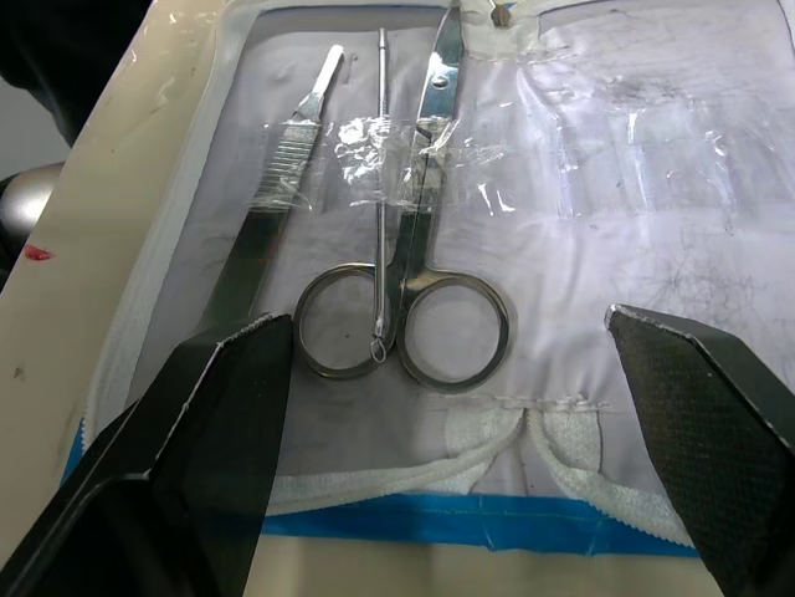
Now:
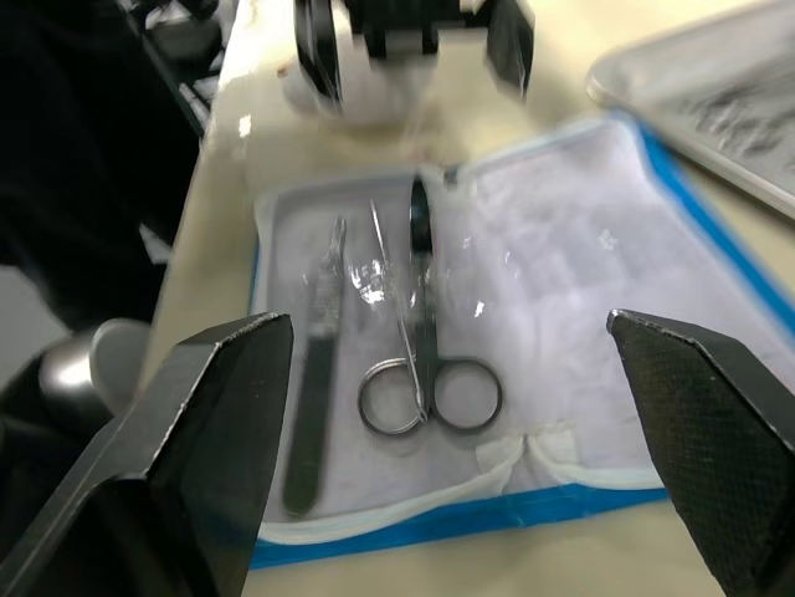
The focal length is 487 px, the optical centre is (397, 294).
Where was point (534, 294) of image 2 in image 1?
[586, 204]
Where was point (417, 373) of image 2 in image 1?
[388, 288]
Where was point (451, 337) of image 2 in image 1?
[451, 240]
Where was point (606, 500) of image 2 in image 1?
[622, 538]
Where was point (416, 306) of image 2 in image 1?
[409, 191]
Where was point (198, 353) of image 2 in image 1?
on the gripper
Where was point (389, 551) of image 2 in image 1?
[288, 542]
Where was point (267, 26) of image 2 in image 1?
out of view
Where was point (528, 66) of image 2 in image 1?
out of view
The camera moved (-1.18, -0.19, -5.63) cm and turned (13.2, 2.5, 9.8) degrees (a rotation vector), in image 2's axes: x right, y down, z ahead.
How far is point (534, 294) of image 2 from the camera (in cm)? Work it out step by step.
Match in image 1: (586, 204)
Lens distortion: small
Without the rotation = (586, 204) rotated by (-13.2, -2.5, -9.8) degrees = (550, 289)
Disparity in x = 550 - 534 = 16 px
Pixels from centre = 550 - 397 = 153 px
Depth = (focal length * move right - pixels from centre * move ahead) / disparity = (487 * (-1.18) - 153 * (-5.63)) / 16 = (-574.66 - (-861.39)) / 16 = 286.73 / 16 = 17.9 cm
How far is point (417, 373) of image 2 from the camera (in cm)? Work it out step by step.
Match in image 1: (388, 288)
Lens distortion: small
Without the rotation = (388, 288) rotated by (-13.2, -2.5, -9.8) degrees = (375, 405)
Disparity in x = 375 - 417 = -42 px
Pixels from centre = 375 - 397 = -22 px
Depth = (focal length * move right - pixels from centre * move ahead) / disparity = (487 * (-1.18) - (-22) * (-5.63)) / (-42) = (-574.66 - 123.86) / (-42) = -698.52 / (-42) = 16.6 cm
